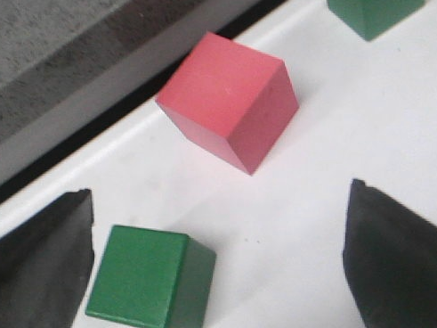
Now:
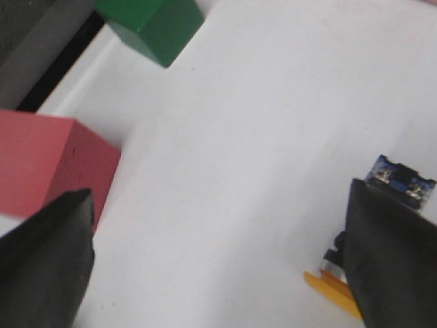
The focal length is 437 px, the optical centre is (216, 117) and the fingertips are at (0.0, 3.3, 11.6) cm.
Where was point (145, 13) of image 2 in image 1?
out of view
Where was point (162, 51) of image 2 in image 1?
[372, 24]
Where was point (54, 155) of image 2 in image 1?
[256, 87]
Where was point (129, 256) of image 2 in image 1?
[285, 205]
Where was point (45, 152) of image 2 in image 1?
[247, 83]
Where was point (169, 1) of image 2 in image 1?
out of view
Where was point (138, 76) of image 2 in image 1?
[334, 42]
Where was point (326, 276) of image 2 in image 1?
out of view
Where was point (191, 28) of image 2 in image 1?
[410, 9]
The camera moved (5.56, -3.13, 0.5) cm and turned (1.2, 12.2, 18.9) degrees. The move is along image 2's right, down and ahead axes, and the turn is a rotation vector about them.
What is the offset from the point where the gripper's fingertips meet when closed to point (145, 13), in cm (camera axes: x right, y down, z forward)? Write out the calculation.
Same point in image 1: out of view, so can't triangulate
Estimated depth ~ 28.8 cm
Right of the camera = (x - centre x) * depth / focal length = (145 - 216) * 28.8 / 437 = -4.7 cm
Down from the camera = (y - centre y) * depth / focal length = (13 - 117) * 28.8 / 437 = -6.9 cm
Offset = (right, down, depth) - fingertips = (-4.7, -6.9, 28.8) - (0.0, 3.3, 11.6) = (-4.7, -10.2, 17.2) cm
Between the fingers? no
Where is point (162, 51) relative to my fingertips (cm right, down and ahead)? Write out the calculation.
Same point in image 1: (372, 24)
Lens distortion: small
Corrected for the turn = (372, 24) rotated by (-1.2, -12.2, -18.9) degrees = (240, 9)
Shift in x = 240 - 162 = 78 px
Pixels from centre = 240 - 216 = 24 px
Depth = (focal length * move right - pixels from centre * move ahead) / shift = (437 * 5.56 - 24 * 0.5) / 78 = (2429.72 - 12) / 78 = 2417.72 / 78 = 31.0 cm
Right of the camera = (x - centre x) * depth / focal length = (162 - 216) * 31.0 / 437 = -3.8 cm
Down from the camera = (y - centre y) * depth / focal length = (51 - 117) * 31.0 / 437 = -4.7 cm
Offset = (right, down, depth) - fingertips = (-3.8, -4.7, 31.0) - (0.0, 3.3, 11.6) = (-3.8, -8.0, 19.4) cm
Between the fingers? no
